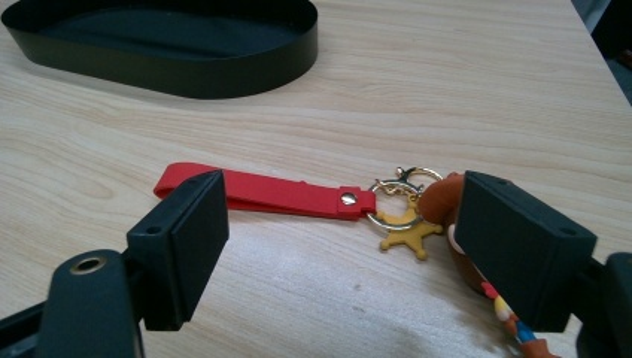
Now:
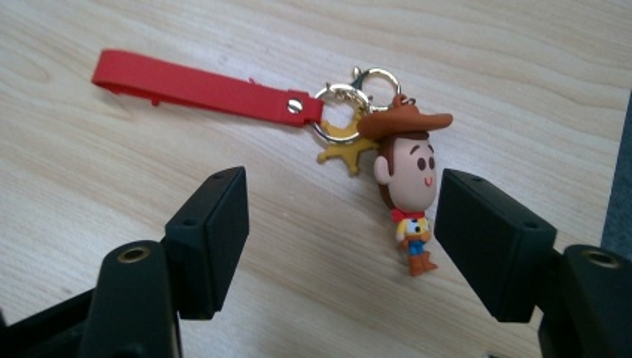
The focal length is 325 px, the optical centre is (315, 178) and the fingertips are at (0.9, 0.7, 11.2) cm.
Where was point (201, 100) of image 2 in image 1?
[257, 198]
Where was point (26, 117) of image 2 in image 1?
[81, 228]
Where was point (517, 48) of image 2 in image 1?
[539, 145]
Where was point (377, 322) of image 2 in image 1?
out of view
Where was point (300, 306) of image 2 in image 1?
out of view
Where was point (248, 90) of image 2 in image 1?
[301, 189]
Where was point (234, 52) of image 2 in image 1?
[284, 165]
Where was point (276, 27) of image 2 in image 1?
[319, 146]
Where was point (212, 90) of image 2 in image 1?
[267, 189]
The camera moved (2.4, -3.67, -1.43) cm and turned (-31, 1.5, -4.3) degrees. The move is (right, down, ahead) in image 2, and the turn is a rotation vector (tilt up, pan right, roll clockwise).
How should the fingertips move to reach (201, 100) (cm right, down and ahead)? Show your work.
Same point in image 1: (257, 198)
Lens distortion: small
Without the rotation = (257, 198) rotated by (31, -1.5, 4.3) degrees = (246, 3)
Parallax in y = 3 - 100 = -97 px
Pixels from centre = 3 - 178 = -175 px
Depth = (focal length * move down - pixels from centre * move ahead) / parallax = (325 * (-3.67) - (-175) * (-1.43)) / (-97) = (-1192.75 - 250.25) / (-97) = -1443 / (-97) = 14.9 cm
Right of the camera = (x - centre x) * depth / focal length = (201 - 315) * 14.9 / 325 = -5.2 cm
Down from the camera = (y - centre y) * depth / focal length = (100 - 178) * 14.9 / 325 = -3.6 cm
From the fingertips = (right, down, depth) - fingertips = (-5.2, -3.6, 14.9) - (0.9, 0.7, 11.2) = (-6.1, -4.3, 3.7) cm
Would the fingertips close on that exact spot? no
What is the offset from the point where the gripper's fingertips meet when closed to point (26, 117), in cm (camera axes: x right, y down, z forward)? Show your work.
Same point in image 1: (81, 228)
Lens distortion: small
Without the rotation = (81, 228) rotated by (31, -1.5, 4.3) degrees = (51, 23)
Parallax in y = 23 - 117 = -94 px
Pixels from centre = 23 - 178 = -155 px
Depth = (focal length * move down - pixels from centre * move ahead) / parallax = (325 * (-3.67) - (-155) * (-1.43)) / (-94) = (-1192.75 - 221.65) / (-94) = -1414.4 / (-94) = 15.0 cm
Right of the camera: about -13.5 cm
Down from the camera: about -2.9 cm
From the fingertips = (right, down, depth) - fingertips = (-13.5, -2.9, 15.0) - (0.9, 0.7, 11.2) = (-14.4, -3.6, 3.8) cm
Would the fingertips close on that exact spot? no
